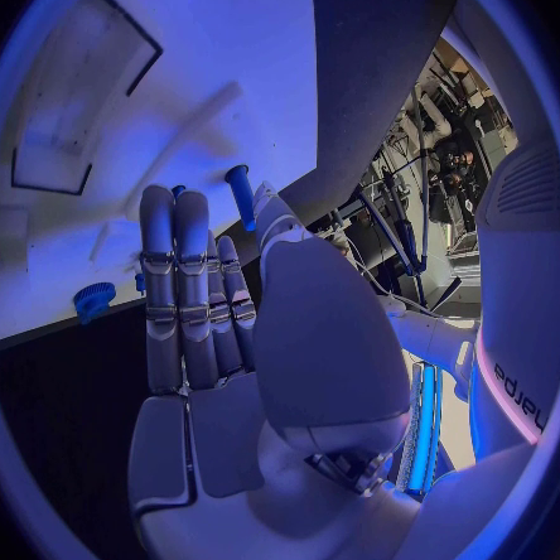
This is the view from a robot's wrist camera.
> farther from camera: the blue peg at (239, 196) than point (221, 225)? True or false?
False.
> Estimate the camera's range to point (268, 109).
About 9.3cm.
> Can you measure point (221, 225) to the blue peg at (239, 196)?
About 11.1cm.
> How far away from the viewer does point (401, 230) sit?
About 58.8cm.
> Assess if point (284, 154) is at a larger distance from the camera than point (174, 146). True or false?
True.
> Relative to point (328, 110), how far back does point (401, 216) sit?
About 43.1cm.
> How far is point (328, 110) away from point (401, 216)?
About 61.9cm.
